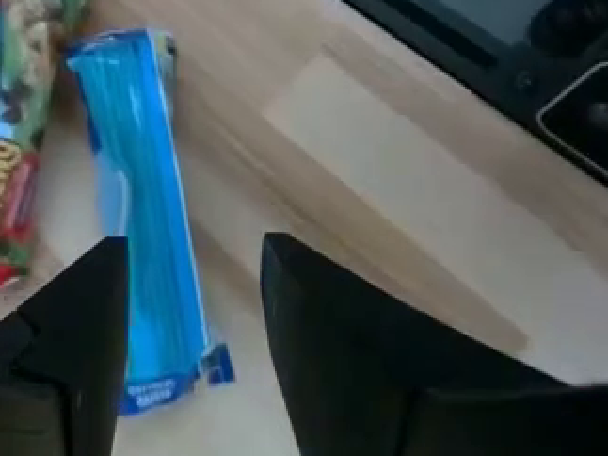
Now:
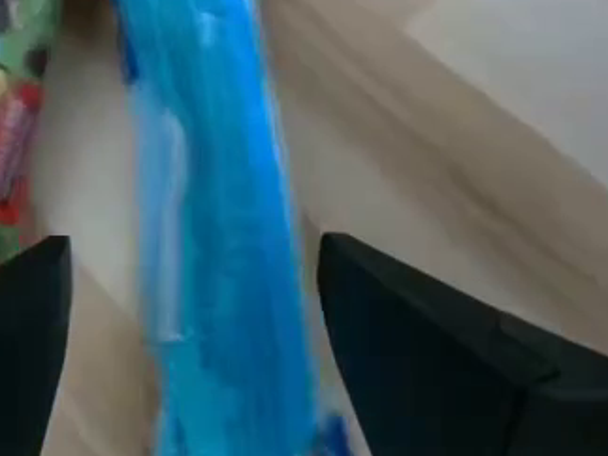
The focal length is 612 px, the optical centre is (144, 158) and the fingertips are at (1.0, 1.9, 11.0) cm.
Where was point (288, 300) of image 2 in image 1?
[187, 276]
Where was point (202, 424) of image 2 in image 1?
[141, 347]
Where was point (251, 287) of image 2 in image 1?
[166, 269]
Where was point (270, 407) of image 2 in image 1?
[179, 337]
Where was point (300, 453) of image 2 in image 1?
[200, 366]
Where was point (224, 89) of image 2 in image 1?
[150, 154]
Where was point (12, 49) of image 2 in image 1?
[22, 133]
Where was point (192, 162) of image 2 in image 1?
[133, 200]
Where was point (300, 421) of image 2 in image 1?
[197, 345]
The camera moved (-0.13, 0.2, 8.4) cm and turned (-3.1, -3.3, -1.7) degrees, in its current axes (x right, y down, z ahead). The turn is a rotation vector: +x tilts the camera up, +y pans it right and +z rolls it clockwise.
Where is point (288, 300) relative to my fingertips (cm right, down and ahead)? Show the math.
Match in image 1: (187, 276)
Lens distortion: small
Corrected for the turn = (187, 276) rotated by (3.1, 3.3, 1.7) degrees = (219, 244)
Shift in x = 219 - 288 = -69 px
Pixels from centre = 219 - 144 = 75 px
Depth = (focal length · move right - pixels from centre · move ahead) / shift = (612 · (-0.13) - 75 · 8.4) / (-69) = (-79.56 - 630) / (-69) = -709.56 / (-69) = 10.3 cm
Right of the camera = (x - centre x) · depth / focal length = (288 - 144) · 10.3 / 612 = 2.4 cm
Down from the camera = (y - centre y) · depth / focal length = (300 - 158) · 10.3 / 612 = 2.4 cm
From the fingertips = (right, down, depth) - fingertips = (2.4, 2.4, 10.3) - (1.0, 1.9, 11.0) = (1.4, 0.5, -0.7) cm
If I closed now, would that point be between the fingertips? yes
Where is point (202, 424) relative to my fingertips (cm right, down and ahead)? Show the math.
Match in image 1: (141, 347)
Lens distortion: small
Corrected for the turn = (141, 347) rotated by (3.1, 3.3, 1.7) degrees = (171, 312)
Shift in y = 312 - 424 = -112 px
Pixels from centre = 312 - 158 = 154 px
Depth = (focal length · move down - pixels from centre · move ahead) / shift = (612 · 0.2 - 154 · 8.4) / (-112) = (122.4 - 1293.6) / (-112) = -1171.2 / (-112) = 10.5 cm
Right of the camera = (x - centre x) · depth / focal length = (202 - 144) · 10.5 / 612 = 1.0 cm
Down from the camera = (y - centre y) · depth / focal length = (424 - 158) · 10.5 / 612 = 4.6 cm
From the fingertips = (right, down, depth) - fingertips = (1.0, 4.6, 10.5) - (1.0, 1.9, 11.0) = (0.0, 2.7, -0.5) cm
If I closed now, would that point be between the fingertips? no
